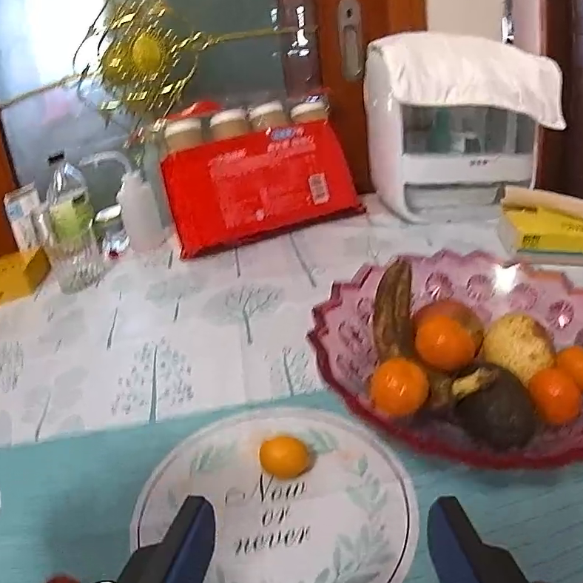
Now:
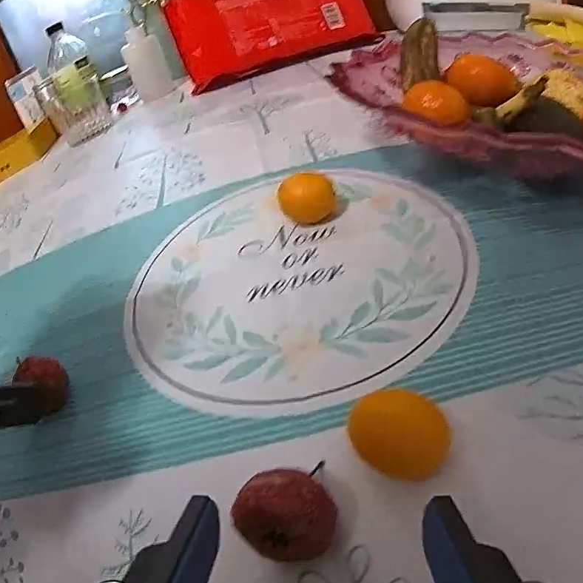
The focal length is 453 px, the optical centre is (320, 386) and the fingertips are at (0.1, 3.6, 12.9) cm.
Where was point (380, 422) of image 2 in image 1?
out of view
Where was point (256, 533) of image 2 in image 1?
out of view
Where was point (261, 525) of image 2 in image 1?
out of view
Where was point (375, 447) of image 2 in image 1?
out of view
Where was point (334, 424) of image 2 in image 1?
out of view
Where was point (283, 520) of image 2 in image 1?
out of view
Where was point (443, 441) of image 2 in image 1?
out of view
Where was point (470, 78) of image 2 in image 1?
[434, 348]
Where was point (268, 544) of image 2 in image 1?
out of view
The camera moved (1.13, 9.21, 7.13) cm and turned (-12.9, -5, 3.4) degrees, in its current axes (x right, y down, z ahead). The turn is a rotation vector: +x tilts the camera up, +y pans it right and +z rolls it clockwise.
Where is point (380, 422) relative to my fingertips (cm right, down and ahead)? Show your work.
Match in image 1: out of view, so can't triangulate
Estimated depth ~ 15.0 cm
Right of the camera = (x - centre x) * depth / focal length = (380 - 320) * 15.0 / 453 = 2.0 cm
Down from the camera = (y - centre y) * depth / focal length = (422 - 386) * 15.0 / 453 = 1.2 cm
From the fingertips = (right, down, depth) - fingertips = (2.0, 1.2, 15.0) - (0.1, 3.6, 12.9) = (1.9, -2.4, 2.1) cm
Would the fingertips close on that exact spot? no
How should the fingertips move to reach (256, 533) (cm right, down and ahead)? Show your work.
Match in image 1: out of view, so can't triangulate
Estimated depth ~ 13.7 cm
Right of the camera ~ -2.0 cm
Down from the camera ~ 4.7 cm
From the fingertips = (right, down, depth) - fingertips = (-2.0, 4.7, 13.7) - (0.1, 3.6, 12.9) = (-2.1, 1.1, 0.8) cm
Would the fingertips close on that exact spot? maybe
